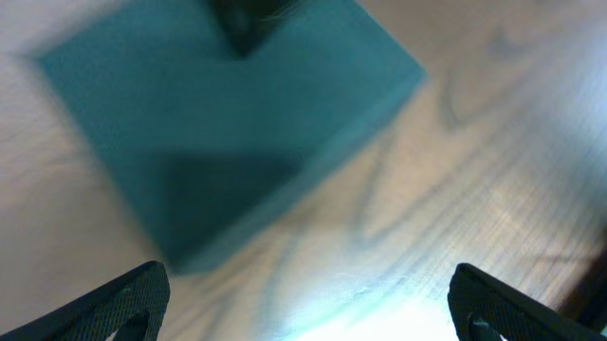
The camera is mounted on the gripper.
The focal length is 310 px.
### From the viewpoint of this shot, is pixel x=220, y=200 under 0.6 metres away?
yes

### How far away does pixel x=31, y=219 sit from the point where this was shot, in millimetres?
259 millimetres

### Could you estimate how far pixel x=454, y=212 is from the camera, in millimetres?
262 millimetres

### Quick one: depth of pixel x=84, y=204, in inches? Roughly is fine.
10 inches

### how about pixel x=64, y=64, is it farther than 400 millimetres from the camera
no

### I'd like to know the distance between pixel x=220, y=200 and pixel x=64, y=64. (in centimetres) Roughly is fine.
21 centimetres

